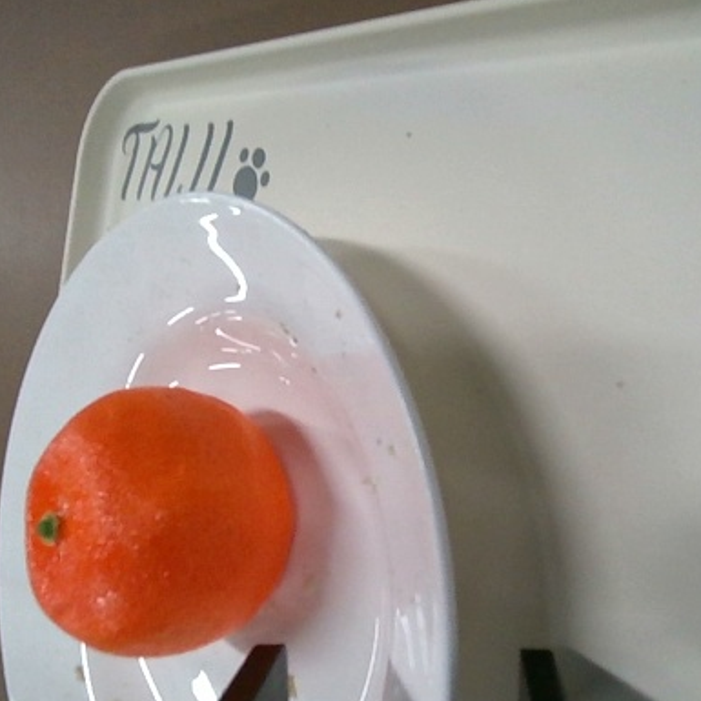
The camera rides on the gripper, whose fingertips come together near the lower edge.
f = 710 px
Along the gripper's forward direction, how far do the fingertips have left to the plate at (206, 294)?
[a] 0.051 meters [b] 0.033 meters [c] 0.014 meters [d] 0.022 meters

[a]

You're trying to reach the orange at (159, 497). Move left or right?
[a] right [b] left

[b]

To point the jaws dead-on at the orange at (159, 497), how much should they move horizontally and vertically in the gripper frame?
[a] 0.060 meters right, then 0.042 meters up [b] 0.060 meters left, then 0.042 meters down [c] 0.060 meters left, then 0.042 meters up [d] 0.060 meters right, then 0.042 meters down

[c]

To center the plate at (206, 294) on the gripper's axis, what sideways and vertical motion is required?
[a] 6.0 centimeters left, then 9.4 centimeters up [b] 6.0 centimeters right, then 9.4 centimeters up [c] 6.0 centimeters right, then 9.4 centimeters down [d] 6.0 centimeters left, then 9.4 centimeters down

[a]

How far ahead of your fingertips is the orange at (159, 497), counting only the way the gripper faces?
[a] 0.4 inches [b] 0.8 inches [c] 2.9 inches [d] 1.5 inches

[a]

